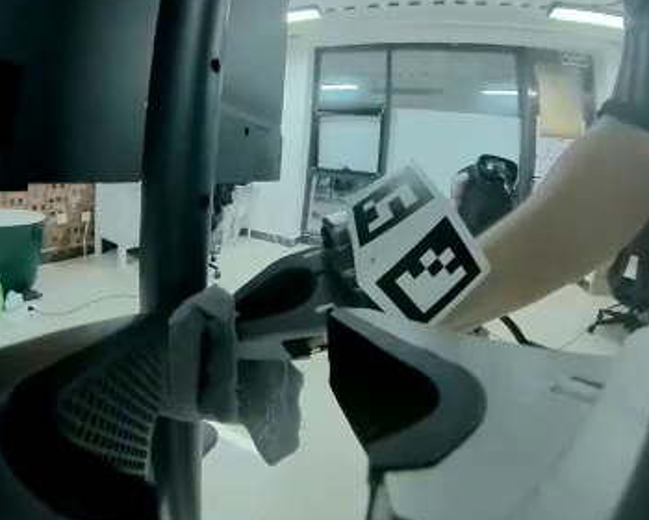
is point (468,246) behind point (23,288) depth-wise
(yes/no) No.
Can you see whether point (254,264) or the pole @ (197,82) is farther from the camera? Point (254,264).
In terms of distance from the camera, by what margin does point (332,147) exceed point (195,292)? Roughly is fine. 133in.
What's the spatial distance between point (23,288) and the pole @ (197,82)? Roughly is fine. 89in.
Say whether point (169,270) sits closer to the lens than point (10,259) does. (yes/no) Yes.
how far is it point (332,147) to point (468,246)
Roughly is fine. 146in.
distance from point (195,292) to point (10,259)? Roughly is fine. 81in.
